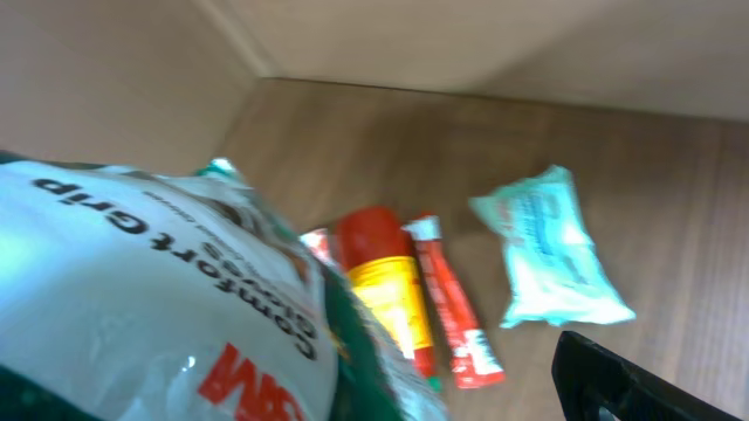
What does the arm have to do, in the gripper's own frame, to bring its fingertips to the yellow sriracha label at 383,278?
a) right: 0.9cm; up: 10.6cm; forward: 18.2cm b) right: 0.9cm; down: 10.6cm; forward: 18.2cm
b) right: 0.9cm; down: 10.6cm; forward: 18.2cm

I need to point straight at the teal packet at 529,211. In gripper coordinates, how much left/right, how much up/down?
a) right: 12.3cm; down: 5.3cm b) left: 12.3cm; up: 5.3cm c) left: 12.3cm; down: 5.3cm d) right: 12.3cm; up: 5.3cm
a) right: 12.3cm; down: 5.3cm

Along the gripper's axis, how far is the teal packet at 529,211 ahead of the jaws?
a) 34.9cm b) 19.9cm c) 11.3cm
b) 19.9cm

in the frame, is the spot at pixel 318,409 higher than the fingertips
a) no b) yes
a) no

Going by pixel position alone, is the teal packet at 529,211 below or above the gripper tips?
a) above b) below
a) above

